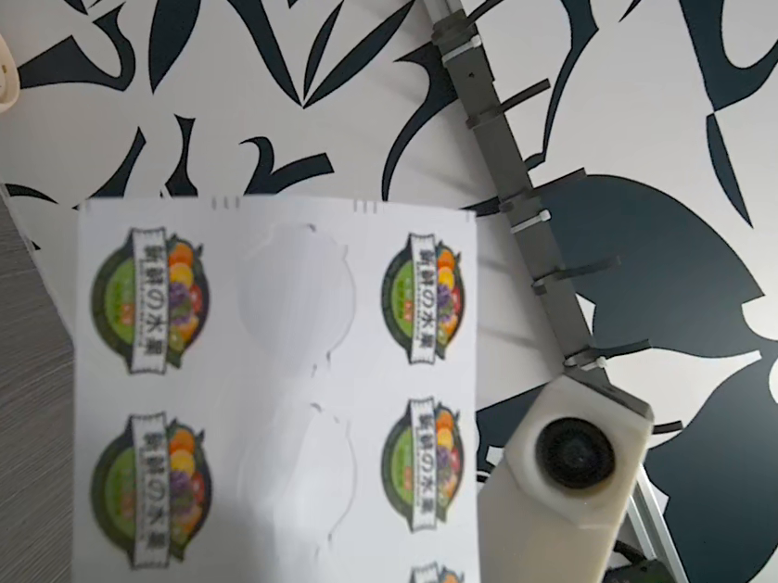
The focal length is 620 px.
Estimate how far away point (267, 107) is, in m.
0.616
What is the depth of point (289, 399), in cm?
9.5
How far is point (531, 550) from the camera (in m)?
0.186
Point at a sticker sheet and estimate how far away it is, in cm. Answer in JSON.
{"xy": [272, 486], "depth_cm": 9.4}
